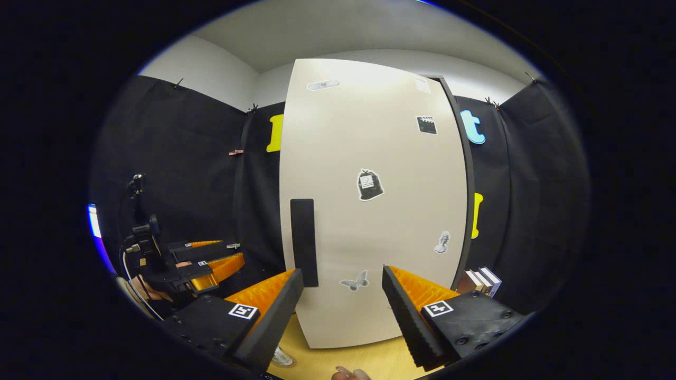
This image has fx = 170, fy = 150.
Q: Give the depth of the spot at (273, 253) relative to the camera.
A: 35.9 in.
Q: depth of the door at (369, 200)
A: 10.1 in.
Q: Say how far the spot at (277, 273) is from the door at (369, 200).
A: 37.3 in.
